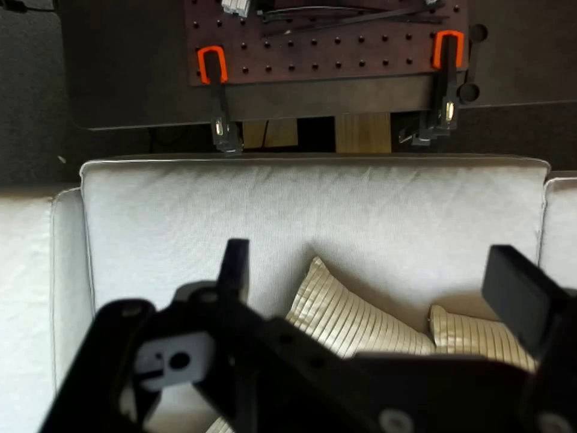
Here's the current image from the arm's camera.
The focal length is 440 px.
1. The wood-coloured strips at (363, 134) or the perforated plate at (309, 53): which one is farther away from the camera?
Farther: the wood-coloured strips
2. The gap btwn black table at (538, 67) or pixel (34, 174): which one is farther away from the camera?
Farther: pixel (34, 174)
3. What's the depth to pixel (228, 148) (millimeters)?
821 mm from the camera.
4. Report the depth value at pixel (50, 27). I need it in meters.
Estimated at 1.613 m.
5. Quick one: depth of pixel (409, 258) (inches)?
The camera is 33.9 in from pixel (409, 258).
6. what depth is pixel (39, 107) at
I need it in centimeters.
It's 164.1 cm away.
